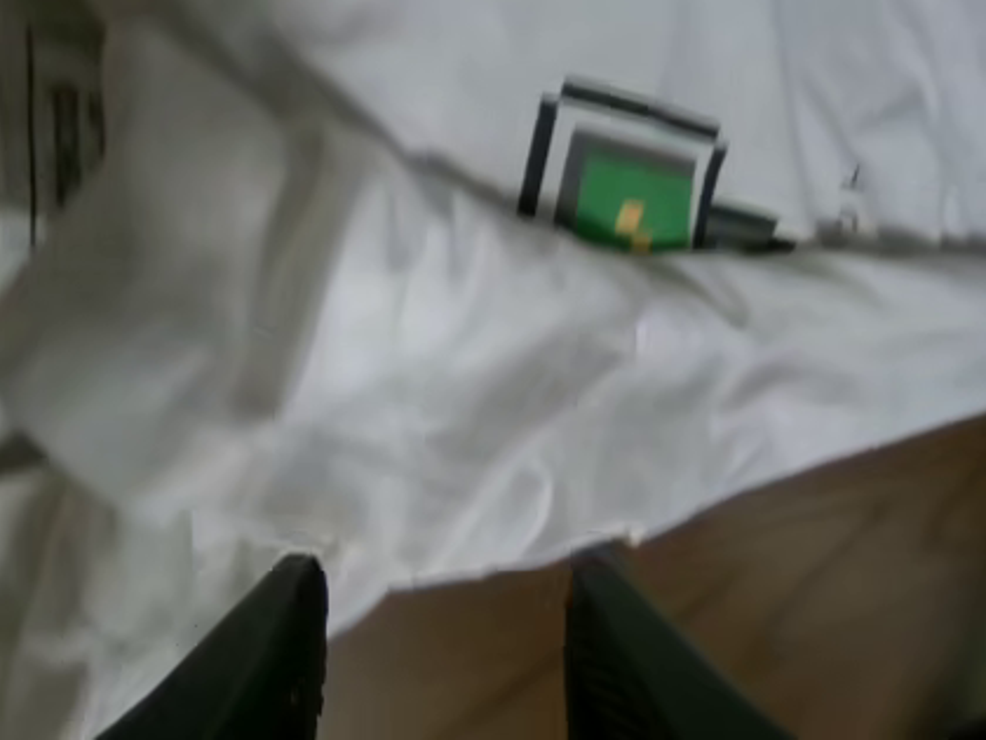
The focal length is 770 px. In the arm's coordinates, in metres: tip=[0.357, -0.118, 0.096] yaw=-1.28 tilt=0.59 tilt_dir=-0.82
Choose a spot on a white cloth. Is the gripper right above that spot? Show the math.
White cloth: at (325, 365)
Going straight down, the gripper lands at: (244, 422)
Offset right in the picture: about 0.021 m
Offset up in the picture: about 0.007 m
Picture right, in the arm's axes = (cos(yaw), sin(yaw)) = (cos(-1.28), sin(-1.28)) = (0.287, -0.958)
Picture up, in the arm's axes = (-sin(yaw), cos(yaw)) = (0.958, 0.287)
Move = offset right * picture right + offset up * picture up = 0.021 * (0.287, -0.958) + 0.007 * (0.958, 0.287) = (0.013, -0.018) m
Goal = tip + move = (0.357, -0.118) + (0.013, -0.018) = (0.370, -0.136) m
Length of the move = sqrt(0.013^2 + (-0.018)^2) = 0.022 m
Lined up (within 0.02 m)? 0.022 >= 0.02, so no
